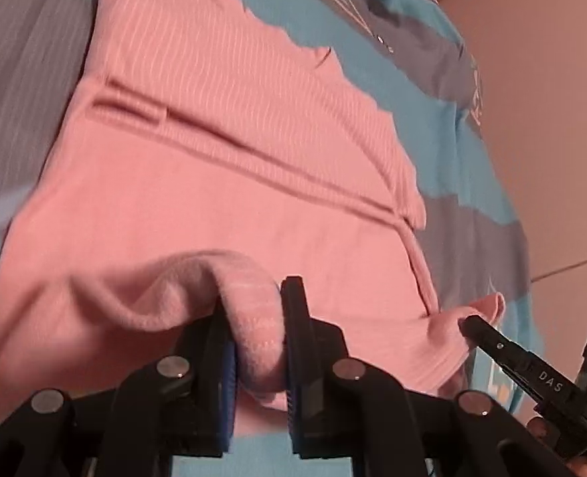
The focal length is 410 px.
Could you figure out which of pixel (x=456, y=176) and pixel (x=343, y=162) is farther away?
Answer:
Pixel (x=456, y=176)
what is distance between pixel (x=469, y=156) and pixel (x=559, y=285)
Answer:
60.7 cm
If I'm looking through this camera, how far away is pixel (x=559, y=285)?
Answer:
100.7 cm
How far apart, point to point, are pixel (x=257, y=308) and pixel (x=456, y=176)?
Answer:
57.3 cm
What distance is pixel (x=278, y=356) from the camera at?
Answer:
9.4 cm
